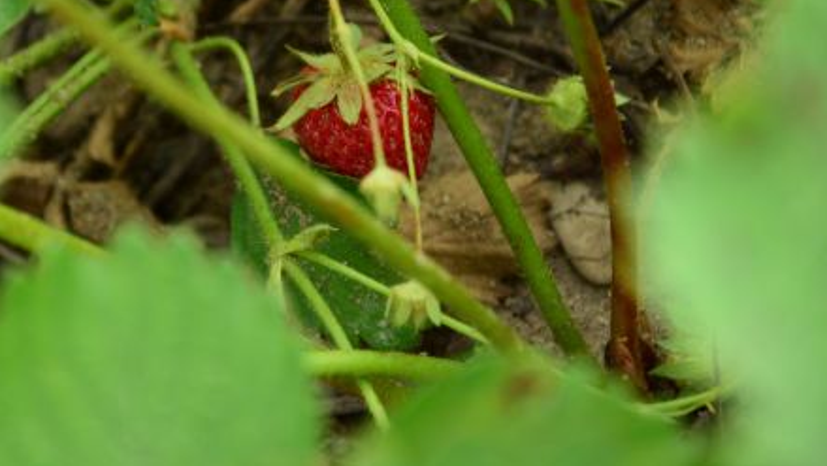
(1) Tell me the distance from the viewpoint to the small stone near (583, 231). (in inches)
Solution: 19.1
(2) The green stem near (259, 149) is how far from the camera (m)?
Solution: 0.320
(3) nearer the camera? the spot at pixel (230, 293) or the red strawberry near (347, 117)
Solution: spot at pixel (230, 293)
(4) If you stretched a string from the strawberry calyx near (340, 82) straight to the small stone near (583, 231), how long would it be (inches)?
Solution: 3.3
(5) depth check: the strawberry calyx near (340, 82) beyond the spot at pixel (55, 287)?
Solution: Yes
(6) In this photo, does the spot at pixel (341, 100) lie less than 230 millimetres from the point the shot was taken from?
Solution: No
